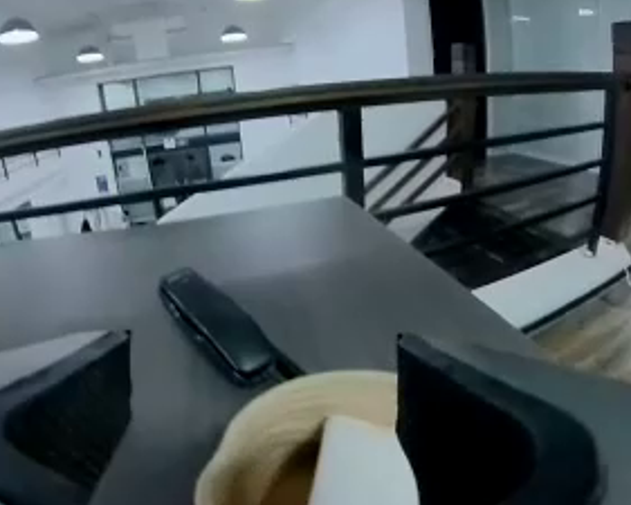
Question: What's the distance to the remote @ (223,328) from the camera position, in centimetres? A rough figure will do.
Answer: About 35 centimetres from the camera.

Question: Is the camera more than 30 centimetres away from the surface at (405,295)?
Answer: Yes.

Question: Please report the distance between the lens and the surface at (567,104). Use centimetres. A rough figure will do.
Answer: Close to 326 centimetres.

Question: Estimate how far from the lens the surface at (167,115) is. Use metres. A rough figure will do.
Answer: Around 0.76 metres.

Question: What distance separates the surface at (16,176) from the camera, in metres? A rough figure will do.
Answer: Somewhere near 5.13 metres.

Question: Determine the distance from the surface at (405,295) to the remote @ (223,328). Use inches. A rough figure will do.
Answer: Estimated: 10 inches.

